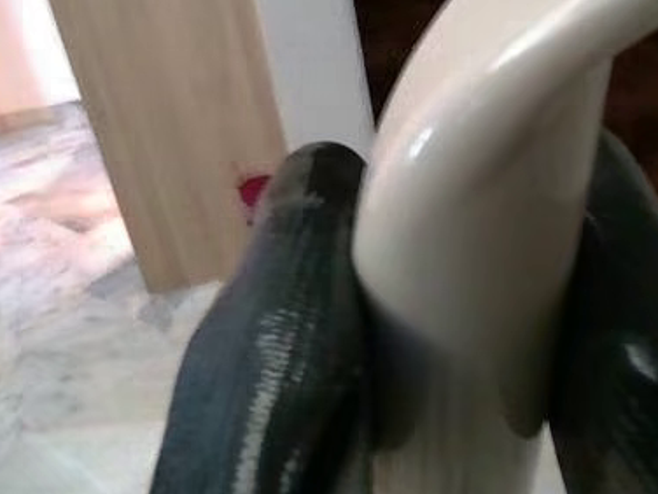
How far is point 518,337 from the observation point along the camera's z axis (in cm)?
6.6

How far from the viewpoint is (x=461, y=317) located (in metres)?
0.064

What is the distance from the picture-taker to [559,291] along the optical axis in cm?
6.6

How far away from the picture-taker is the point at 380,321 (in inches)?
2.64

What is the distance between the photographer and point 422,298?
0.210 ft

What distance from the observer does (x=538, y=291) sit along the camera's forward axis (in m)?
0.064

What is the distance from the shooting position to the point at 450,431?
0.249 ft
